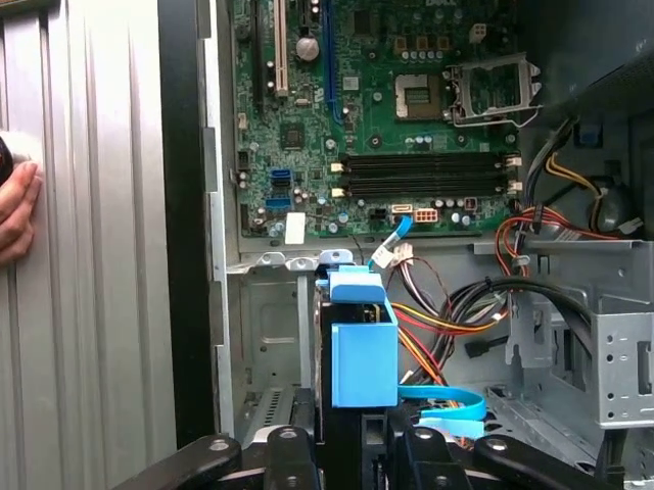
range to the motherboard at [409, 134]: 34.8 cm.
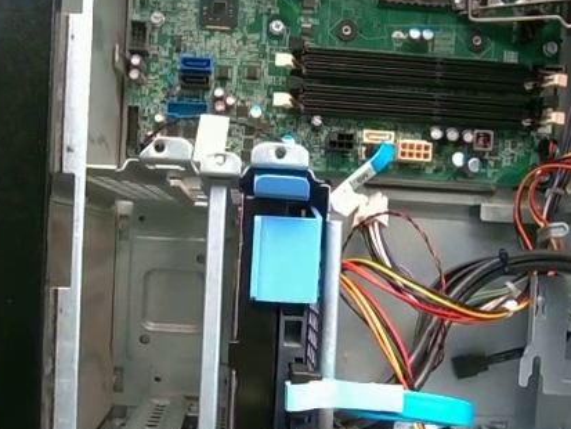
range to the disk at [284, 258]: 16.7 cm.
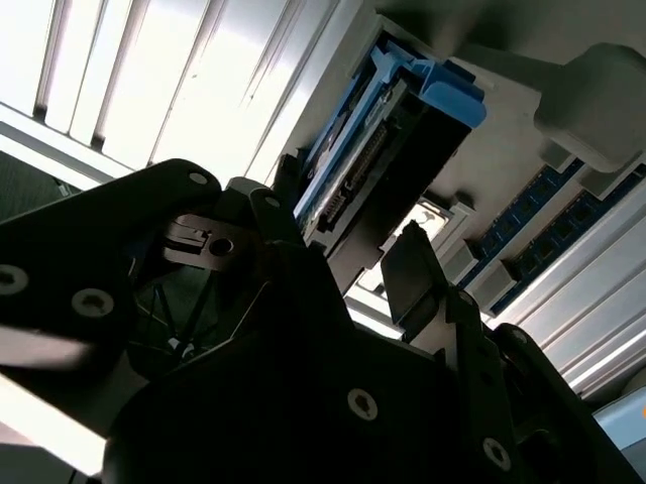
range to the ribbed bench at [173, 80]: 25.4 cm.
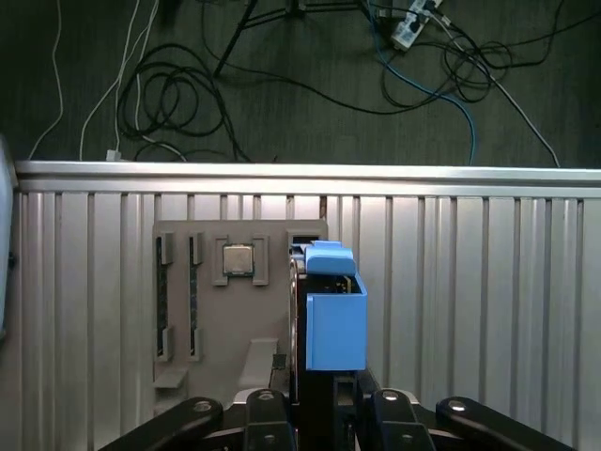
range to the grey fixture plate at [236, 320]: 44.0 cm.
